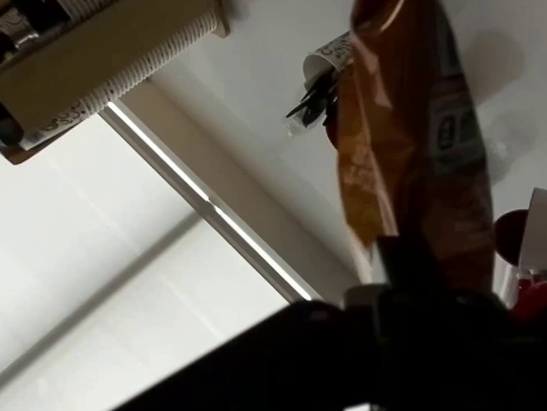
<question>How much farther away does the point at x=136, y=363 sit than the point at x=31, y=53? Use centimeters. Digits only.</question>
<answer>70.0</answer>
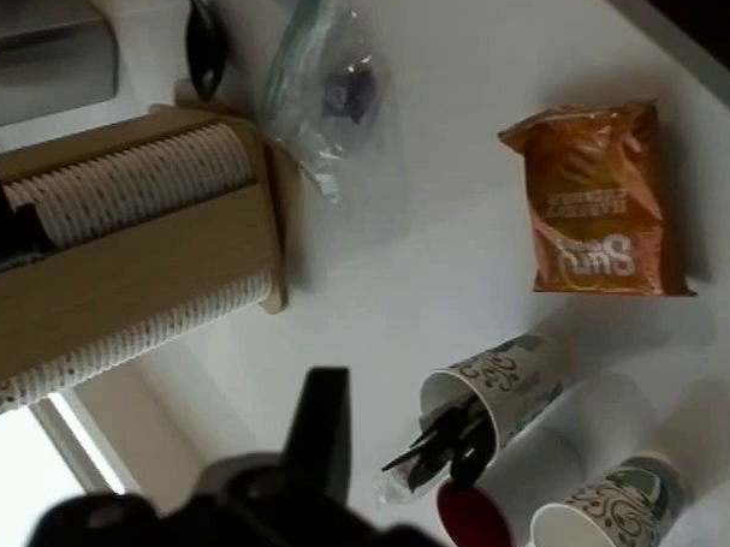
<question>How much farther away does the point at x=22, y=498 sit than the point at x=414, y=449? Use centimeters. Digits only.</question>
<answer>78.9</answer>
